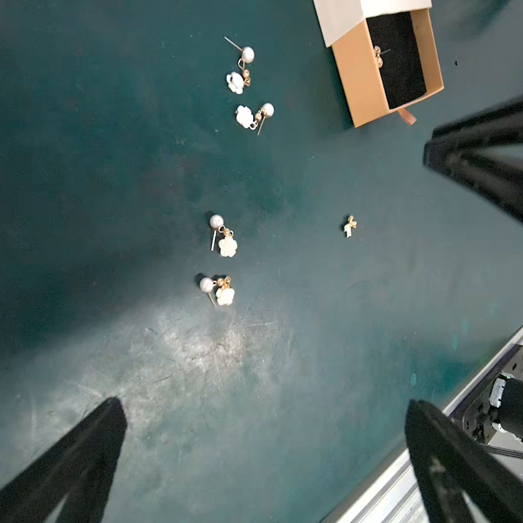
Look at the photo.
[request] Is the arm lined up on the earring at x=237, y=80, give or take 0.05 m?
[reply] No.
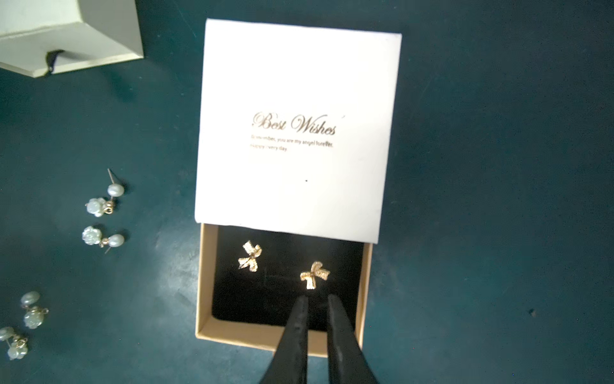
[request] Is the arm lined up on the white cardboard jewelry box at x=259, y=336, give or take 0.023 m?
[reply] No.
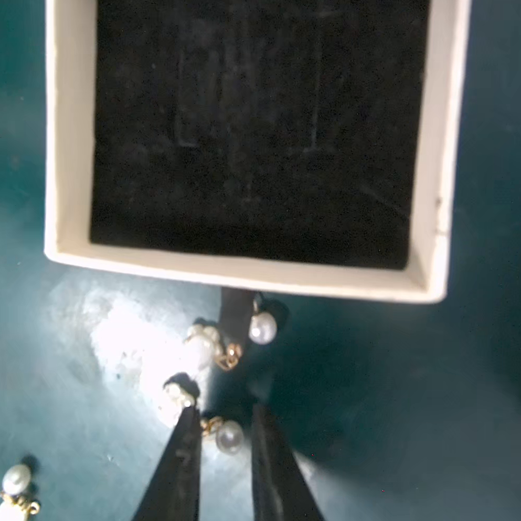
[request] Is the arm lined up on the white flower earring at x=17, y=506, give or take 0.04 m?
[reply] No.
